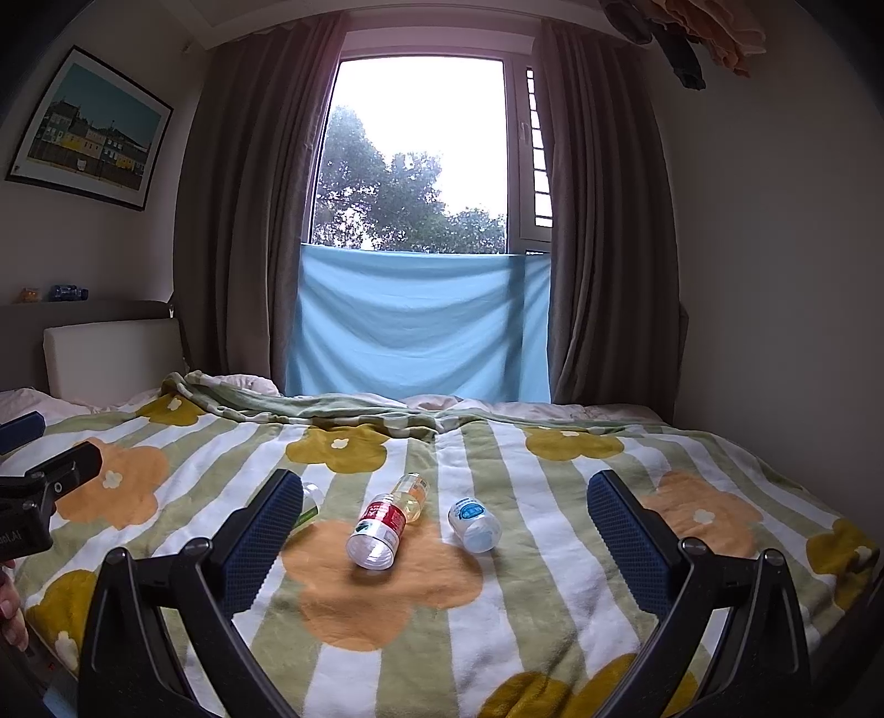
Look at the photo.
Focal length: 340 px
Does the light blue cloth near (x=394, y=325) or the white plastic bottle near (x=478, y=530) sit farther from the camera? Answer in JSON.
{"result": "light blue cloth"}
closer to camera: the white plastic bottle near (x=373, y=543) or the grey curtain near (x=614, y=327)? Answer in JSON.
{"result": "white plastic bottle"}
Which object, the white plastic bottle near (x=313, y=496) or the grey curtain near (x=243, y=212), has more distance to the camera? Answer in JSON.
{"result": "grey curtain"}
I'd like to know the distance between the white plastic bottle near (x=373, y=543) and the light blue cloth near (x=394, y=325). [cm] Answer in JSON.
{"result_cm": 100.5}
